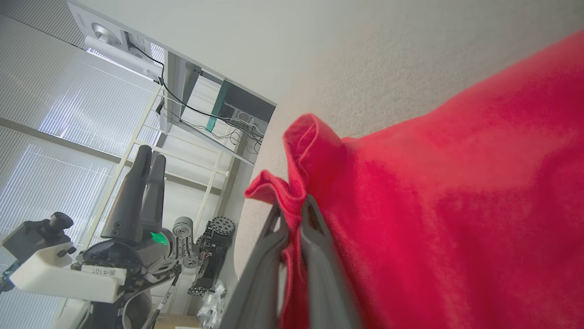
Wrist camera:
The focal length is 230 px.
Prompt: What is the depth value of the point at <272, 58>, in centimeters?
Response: About 79.4 centimeters.

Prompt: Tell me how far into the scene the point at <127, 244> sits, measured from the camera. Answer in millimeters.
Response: About 175 millimeters.

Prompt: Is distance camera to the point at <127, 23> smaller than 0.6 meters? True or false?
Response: False.

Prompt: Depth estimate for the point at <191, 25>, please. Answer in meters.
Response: About 0.742 meters.

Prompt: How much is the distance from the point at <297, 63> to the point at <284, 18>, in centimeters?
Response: About 15.4 centimeters.

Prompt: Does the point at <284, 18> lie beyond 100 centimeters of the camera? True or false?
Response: False.

